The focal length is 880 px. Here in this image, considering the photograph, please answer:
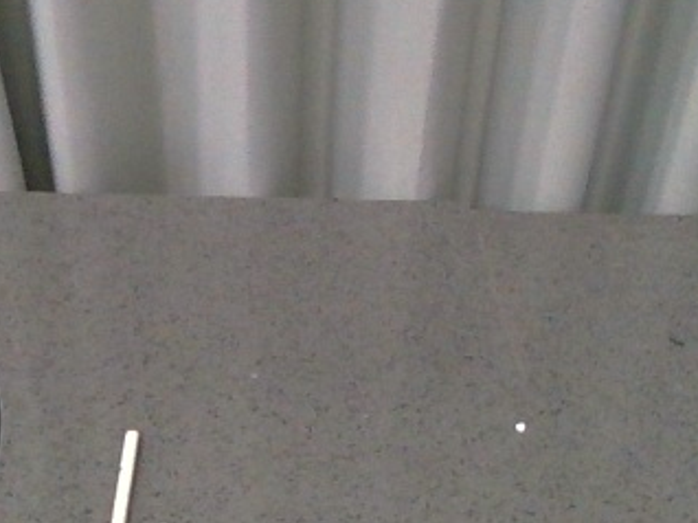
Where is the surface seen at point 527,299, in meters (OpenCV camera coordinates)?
(0.117, 0.024, 0.594)

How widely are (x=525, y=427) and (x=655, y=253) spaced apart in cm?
21.7

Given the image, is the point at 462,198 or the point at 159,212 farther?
the point at 462,198

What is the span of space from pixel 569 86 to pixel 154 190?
346mm

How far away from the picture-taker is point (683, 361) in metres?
0.55

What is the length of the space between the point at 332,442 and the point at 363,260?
6.82 inches

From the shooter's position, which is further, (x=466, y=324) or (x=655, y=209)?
(x=655, y=209)

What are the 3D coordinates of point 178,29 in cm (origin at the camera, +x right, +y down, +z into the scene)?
(-12.9, -17.6, 64.5)

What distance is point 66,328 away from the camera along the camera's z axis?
1.779 ft

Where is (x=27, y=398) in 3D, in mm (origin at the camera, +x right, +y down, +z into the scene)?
(-184, 78, 491)

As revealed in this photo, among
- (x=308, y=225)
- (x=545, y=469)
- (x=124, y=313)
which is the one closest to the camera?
(x=545, y=469)

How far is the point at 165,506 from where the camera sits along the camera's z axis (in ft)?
1.44

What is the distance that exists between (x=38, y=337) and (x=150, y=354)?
7.4cm

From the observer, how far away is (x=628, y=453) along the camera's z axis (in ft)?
1.60

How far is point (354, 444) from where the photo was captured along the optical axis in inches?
18.93

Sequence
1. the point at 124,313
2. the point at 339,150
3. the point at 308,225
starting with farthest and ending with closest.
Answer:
1. the point at 339,150
2. the point at 308,225
3. the point at 124,313

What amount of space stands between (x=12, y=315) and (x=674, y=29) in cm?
51.4

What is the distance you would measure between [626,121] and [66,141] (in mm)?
441

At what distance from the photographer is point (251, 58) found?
0.63 meters

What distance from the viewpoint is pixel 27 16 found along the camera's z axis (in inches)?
24.83

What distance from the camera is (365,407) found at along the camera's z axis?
50.4 cm

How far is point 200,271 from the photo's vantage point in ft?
1.97
